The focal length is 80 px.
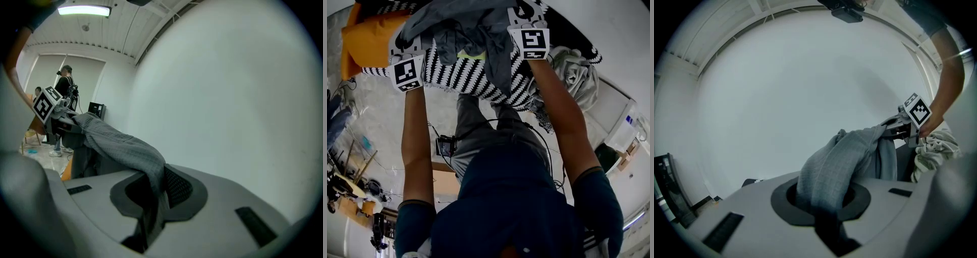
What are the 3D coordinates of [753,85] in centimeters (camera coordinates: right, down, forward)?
(-50.3, -35.9, 45.7)

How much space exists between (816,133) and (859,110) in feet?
1.012

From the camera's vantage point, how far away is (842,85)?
17.86 inches

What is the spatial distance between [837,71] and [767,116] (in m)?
0.580

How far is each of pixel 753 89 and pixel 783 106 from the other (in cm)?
33.2

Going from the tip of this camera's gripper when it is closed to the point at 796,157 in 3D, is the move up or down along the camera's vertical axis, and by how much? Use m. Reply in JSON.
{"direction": "down", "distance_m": 0.112}

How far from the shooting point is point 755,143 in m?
0.435

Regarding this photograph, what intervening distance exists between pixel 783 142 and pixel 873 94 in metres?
0.693

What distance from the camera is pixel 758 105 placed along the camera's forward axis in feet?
1.528

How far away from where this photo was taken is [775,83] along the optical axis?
459 millimetres

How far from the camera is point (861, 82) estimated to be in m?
0.448

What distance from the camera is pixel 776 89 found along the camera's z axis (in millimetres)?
463

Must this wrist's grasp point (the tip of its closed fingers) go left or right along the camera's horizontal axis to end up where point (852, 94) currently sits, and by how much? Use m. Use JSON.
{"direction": "right", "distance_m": 0.236}

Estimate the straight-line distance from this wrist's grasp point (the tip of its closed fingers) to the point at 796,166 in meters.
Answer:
0.386

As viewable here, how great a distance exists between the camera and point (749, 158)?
423mm

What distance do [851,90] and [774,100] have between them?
52.6 cm

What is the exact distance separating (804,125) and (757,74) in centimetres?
59.6

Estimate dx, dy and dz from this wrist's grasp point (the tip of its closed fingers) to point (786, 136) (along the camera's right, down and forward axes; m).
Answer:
(-0.183, -0.015, 0.328)

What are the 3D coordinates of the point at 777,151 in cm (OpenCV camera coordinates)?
(-24.1, 13.4, 43.3)

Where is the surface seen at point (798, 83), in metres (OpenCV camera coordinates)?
(-0.116, -0.311, 0.461)

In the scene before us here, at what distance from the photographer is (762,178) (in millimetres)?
406

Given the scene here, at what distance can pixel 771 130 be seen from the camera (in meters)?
0.445
